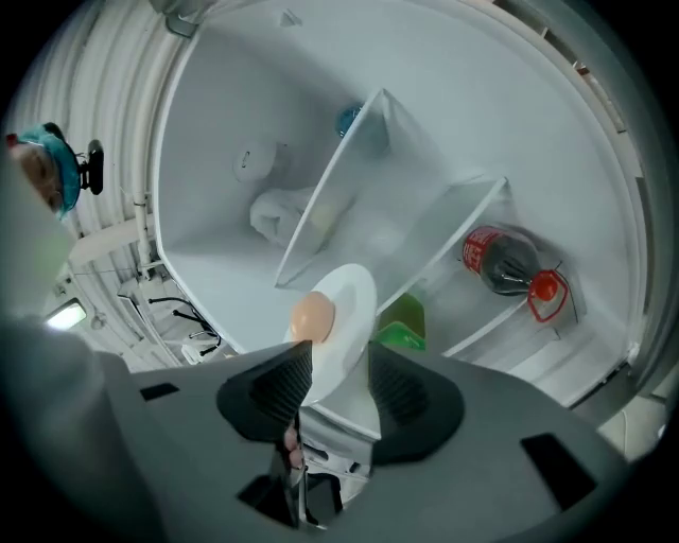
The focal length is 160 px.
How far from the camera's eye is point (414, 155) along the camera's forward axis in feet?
1.057

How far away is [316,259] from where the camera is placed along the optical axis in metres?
0.517

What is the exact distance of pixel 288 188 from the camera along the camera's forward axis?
450 mm

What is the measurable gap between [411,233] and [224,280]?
508 millimetres

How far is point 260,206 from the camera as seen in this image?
356 mm

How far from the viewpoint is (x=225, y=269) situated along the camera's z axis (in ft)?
1.021

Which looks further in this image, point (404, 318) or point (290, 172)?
point (290, 172)

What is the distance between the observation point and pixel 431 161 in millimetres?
291

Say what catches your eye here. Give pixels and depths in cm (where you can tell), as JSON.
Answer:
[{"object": "egg", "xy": [313, 317], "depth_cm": 13.1}, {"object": "red-capped dark bottle", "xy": [509, 260]}, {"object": "plate", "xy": [352, 319]}, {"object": "glass shelf", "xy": [350, 203]}]

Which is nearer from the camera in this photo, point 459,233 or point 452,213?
point 459,233

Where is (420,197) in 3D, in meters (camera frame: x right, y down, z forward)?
(0.236, -0.208, 0.415)

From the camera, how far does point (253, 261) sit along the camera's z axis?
371 mm

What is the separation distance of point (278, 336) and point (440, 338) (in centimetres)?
38.8

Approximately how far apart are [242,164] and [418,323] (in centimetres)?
54.1

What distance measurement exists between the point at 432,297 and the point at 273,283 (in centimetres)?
47.4

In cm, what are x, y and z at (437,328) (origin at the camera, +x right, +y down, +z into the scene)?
(28.2, 17.0, 40.4)

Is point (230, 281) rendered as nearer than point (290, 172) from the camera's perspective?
Yes

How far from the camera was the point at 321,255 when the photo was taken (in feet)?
1.805
